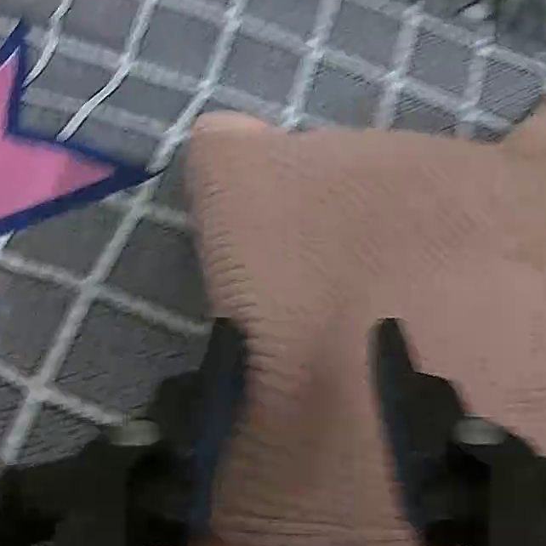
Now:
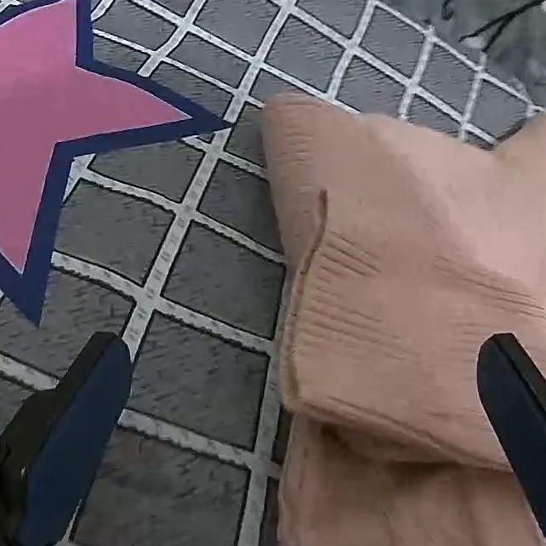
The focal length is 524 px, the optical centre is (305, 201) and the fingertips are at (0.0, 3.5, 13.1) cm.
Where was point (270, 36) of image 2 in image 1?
[218, 58]
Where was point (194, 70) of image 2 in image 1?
[126, 116]
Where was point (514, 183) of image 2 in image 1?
[524, 179]
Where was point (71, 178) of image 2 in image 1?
out of view
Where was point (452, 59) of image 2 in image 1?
[439, 41]
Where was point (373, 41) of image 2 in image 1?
[342, 37]
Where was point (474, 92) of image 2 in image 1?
[477, 73]
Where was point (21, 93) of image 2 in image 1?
out of view
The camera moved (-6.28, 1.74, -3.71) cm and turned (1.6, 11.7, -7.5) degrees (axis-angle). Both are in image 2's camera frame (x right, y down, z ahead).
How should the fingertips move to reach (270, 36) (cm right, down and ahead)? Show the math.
Match in image 1: (218, 58)
Lens distortion: small
Without the rotation = (218, 58) rotated by (-1.6, -11.7, 7.5) degrees = (124, 49)
Parallax in x = 124 - 270 = -146 px
Pixels from centre = 124 - 305 = -181 px
Depth = (focal length * move right - pixels from centre * move ahead) / parallax = (524 * (-6.28) - (-181) * (-3.71)) / (-146) = (-3290.72 - 671.51) / (-146) = -3962.23 / (-146) = 27.1 cm
Right of the camera ~ -1.8 cm
Down from the camera ~ -8.8 cm
Offset = (right, down, depth) - fingertips = (-1.8, -8.8, 27.1) - (0.0, 3.5, 13.1) = (-1.8, -12.3, 14.0) cm
Is that point where the fingertips would close? no
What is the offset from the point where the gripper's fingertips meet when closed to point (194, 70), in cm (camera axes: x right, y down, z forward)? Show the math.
Match in image 1: (126, 116)
Lens distortion: small
Without the rotation = (126, 116) rotated by (-1.6, -11.7, 7.5) degrees = (11, 91)
Parallax in x = 11 - 194 = -183 px
Pixels from centre = 11 - 305 = -294 px
Depth = (focal length * move right - pixels from centre * move ahead) / parallax = (524 * (-6.28) - (-294) * (-3.71)) / (-183) = (-3290.72 - 1090.74) / (-183) = -4381.46 / (-183) = 23.9 cm
Right of the camera ~ -5.3 cm
Down from the camera ~ -6.2 cm
Offset = (right, down, depth) - fingertips = (-5.3, -6.2, 23.9) - (0.0, 3.5, 13.1) = (-5.3, -9.7, 10.8) cm
Is that point where the fingertips would close? no
